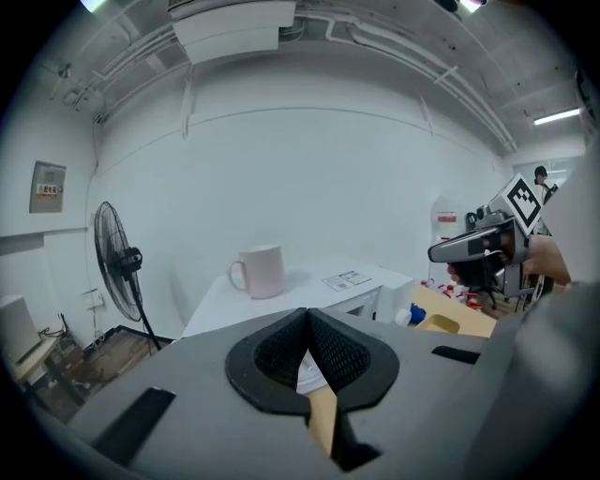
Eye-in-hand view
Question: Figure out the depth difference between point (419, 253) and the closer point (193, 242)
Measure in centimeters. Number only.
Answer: 31.6

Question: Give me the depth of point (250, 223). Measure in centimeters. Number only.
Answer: 97.4

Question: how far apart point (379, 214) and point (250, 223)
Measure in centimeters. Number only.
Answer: 103.6

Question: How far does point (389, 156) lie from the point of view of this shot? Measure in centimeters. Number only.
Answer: 108.5

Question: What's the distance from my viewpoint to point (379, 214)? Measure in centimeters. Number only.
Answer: 111.3

